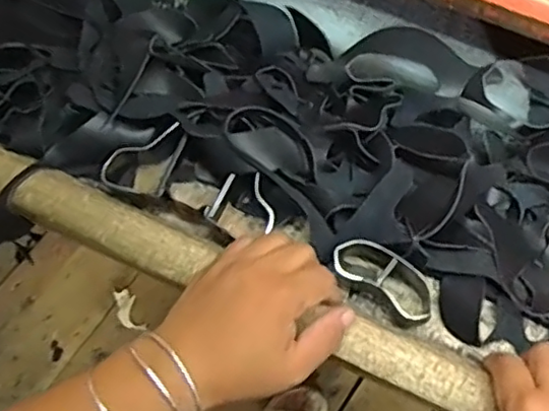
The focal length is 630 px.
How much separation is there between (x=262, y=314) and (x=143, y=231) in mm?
123

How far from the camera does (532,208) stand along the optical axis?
18.71 inches

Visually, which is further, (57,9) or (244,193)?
(57,9)

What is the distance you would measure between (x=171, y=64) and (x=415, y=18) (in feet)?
0.680

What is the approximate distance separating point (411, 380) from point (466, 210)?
0.422ft

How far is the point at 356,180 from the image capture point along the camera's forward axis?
18.87 inches

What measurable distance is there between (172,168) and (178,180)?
0.060ft

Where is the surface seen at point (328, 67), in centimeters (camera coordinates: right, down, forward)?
(4.6, -11.3, 50.5)

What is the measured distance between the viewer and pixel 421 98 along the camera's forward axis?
0.495 m

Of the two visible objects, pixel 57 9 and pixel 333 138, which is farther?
pixel 57 9

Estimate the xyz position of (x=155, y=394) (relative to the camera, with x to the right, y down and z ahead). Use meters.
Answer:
(-0.065, 0.106, 0.376)

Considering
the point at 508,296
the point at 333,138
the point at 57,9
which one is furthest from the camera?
the point at 57,9

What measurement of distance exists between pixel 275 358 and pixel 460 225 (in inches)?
6.88

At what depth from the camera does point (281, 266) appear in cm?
40.5

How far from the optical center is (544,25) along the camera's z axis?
0.438 metres

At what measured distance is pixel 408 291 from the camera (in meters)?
0.467

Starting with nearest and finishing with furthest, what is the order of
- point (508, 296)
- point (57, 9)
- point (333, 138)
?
point (508, 296), point (333, 138), point (57, 9)

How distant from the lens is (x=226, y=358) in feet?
1.244

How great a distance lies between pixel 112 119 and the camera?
496 mm

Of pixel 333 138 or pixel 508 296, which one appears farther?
pixel 333 138

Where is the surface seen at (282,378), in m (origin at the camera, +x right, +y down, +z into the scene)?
(0.007, 0.103, 0.387)

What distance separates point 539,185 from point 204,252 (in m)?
0.261

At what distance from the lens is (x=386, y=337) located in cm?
42.6
